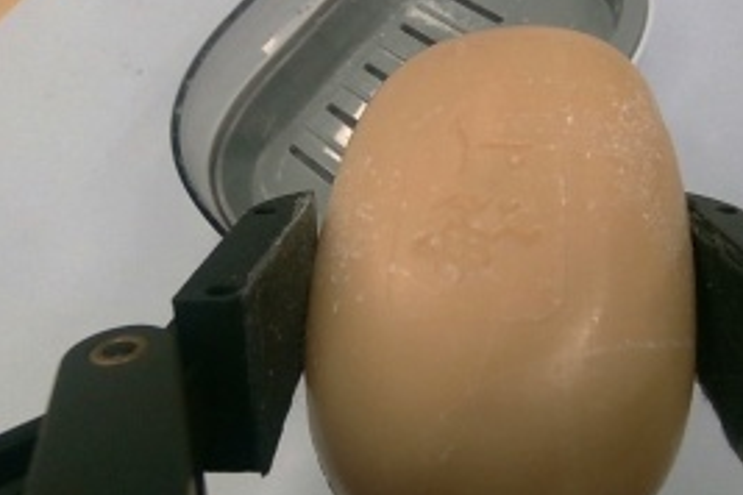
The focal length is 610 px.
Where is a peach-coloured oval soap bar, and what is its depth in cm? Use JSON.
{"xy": [502, 315], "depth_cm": 7.4}
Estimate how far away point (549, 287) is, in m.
0.075
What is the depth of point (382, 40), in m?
0.178
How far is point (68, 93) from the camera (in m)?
0.210
